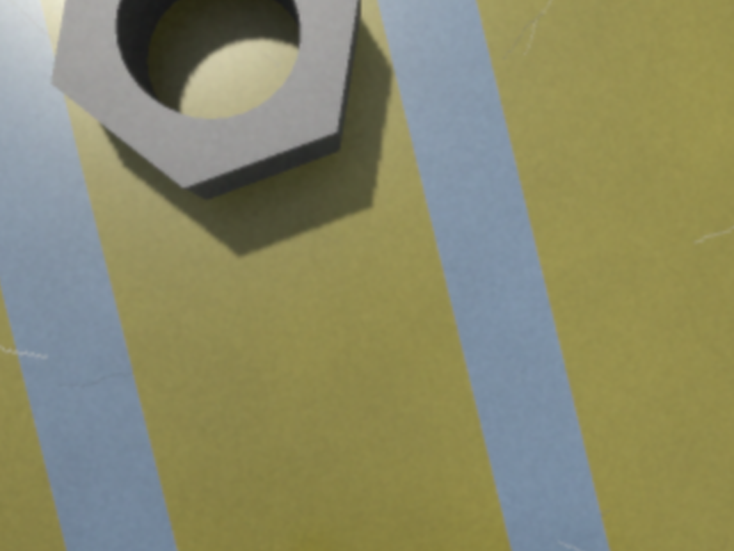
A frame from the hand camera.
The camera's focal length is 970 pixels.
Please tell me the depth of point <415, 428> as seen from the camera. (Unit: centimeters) 13.1 centimeters or so.
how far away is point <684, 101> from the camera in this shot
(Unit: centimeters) Around 13.2 centimeters.
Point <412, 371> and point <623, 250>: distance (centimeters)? Somewhere around 3.3 centimeters.
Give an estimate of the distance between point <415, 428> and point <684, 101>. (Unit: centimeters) Roughly 5.9 centimeters in a straight line.
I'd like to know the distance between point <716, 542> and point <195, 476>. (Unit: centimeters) 7.2 centimeters or so.
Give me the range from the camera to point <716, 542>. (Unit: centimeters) I'd estimate 13.1 centimeters.
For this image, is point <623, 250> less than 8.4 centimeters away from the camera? No.
